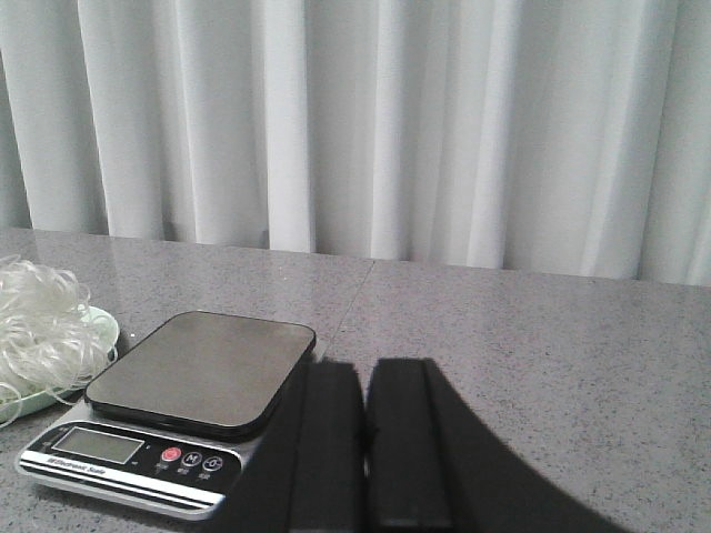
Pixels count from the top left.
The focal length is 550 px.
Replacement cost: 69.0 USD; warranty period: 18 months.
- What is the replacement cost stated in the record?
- The stated replacement cost is 69.0 USD.
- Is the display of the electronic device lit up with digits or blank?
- Blank
- How far does the scale at (201,368) sit from pixel (490,282) (inches)?
- 15.1 inches.
- closer to camera: pixel (246,219) or pixel (286,403)?
- Pixel (286,403).
- What depth would a depth sensor at the camera report for the scale at (201,368) (inches)?
- 16.5 inches.
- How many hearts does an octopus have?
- An octopus has three hearts.
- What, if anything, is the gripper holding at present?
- Nothing
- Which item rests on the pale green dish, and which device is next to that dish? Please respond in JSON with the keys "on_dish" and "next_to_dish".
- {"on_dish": "bundle of pale, thin strands", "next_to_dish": "electronic scale"}
